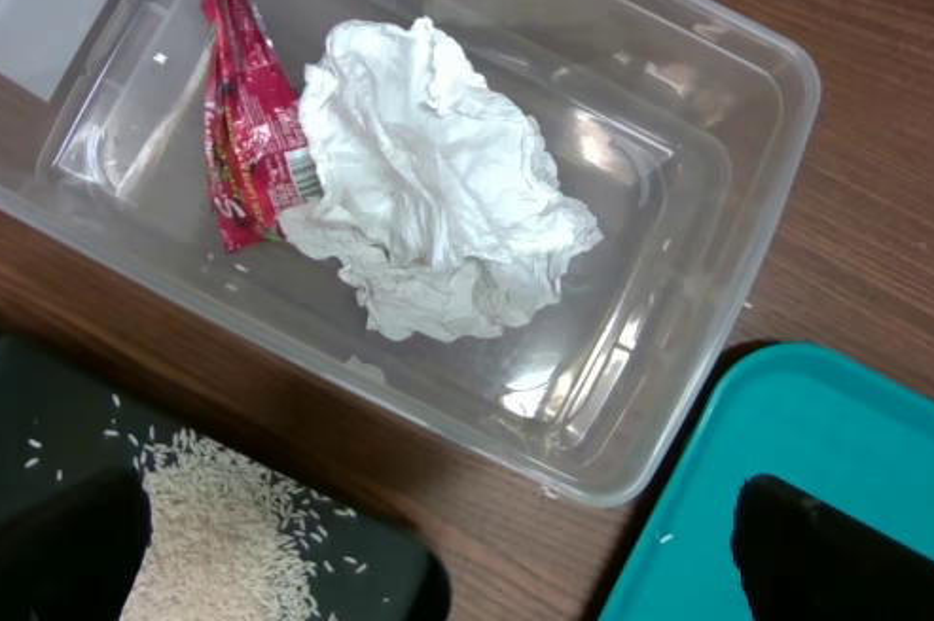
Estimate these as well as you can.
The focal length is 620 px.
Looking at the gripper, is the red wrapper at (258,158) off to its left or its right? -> left
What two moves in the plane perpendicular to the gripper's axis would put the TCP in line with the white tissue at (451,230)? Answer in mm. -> 4 millimetres to the right / 32 millimetres down
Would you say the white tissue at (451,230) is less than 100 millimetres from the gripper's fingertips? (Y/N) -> N
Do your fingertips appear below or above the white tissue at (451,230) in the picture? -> below
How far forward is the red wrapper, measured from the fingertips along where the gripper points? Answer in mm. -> 222 millimetres
